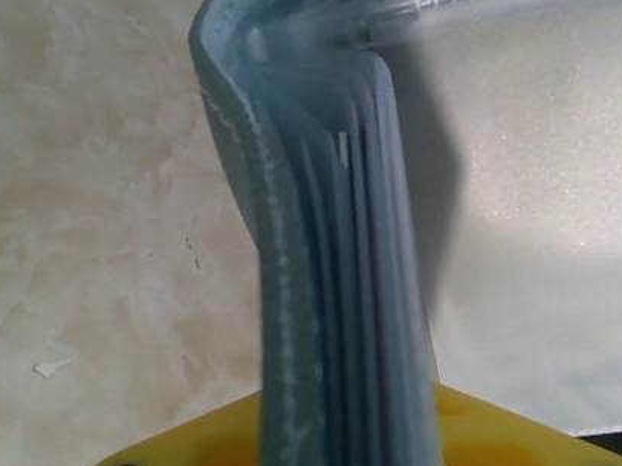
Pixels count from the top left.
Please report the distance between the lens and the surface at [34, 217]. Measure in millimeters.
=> It's about 296 millimeters away.
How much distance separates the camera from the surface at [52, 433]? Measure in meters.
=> The camera is 0.259 meters from the surface at [52, 433].
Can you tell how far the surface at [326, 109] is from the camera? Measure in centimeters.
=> I'd estimate 6.5 centimeters.
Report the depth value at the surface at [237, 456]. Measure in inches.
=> Somewhere near 3.0 inches.
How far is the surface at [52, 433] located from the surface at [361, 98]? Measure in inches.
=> I get 9.6 inches.
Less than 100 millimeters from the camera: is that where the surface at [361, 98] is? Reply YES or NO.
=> YES
